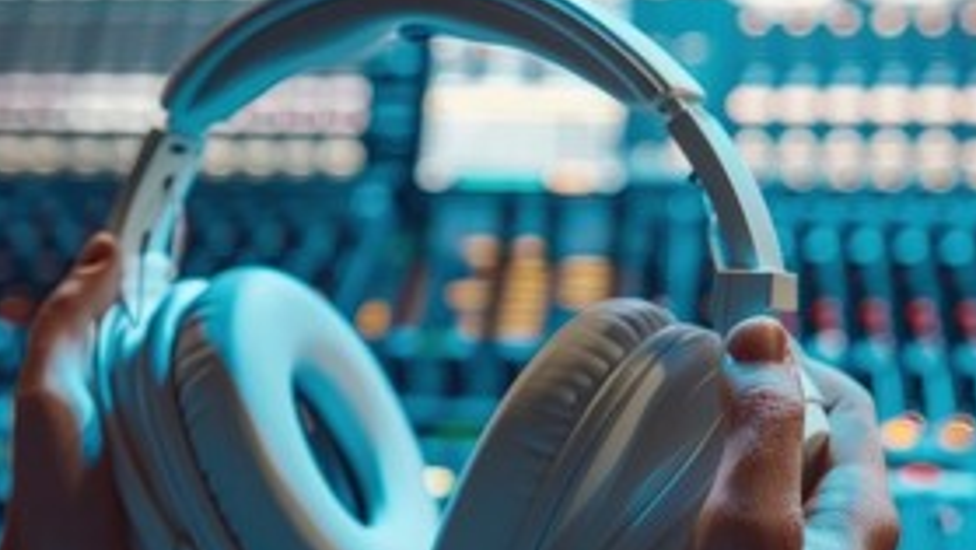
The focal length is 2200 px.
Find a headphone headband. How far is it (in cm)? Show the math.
Pixel: (467, 15)
Edges: (194, 57), (725, 134)
Span in the image = √((725 - 194)² + (134 - 57)²) = 537 px
Real span ≈ 13.3 cm
Distance = focal length × real span / span in the image = 2200 × 13.3 / 537 = 54.5 cm
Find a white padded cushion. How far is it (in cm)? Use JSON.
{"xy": [281, 464], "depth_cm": 55.6}
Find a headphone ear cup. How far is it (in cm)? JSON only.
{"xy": [575, 513], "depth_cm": 51.0}
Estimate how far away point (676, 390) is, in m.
0.511
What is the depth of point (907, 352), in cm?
77.8
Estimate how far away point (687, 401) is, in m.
0.511
